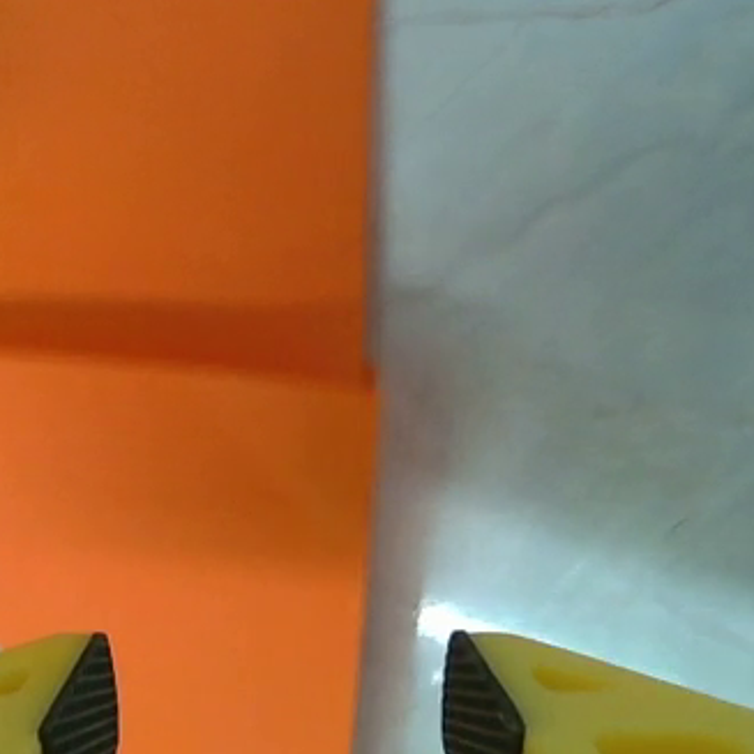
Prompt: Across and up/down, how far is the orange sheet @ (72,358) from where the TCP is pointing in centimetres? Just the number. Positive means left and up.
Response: (2.9, 1.2)

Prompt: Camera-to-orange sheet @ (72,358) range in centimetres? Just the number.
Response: 13.0

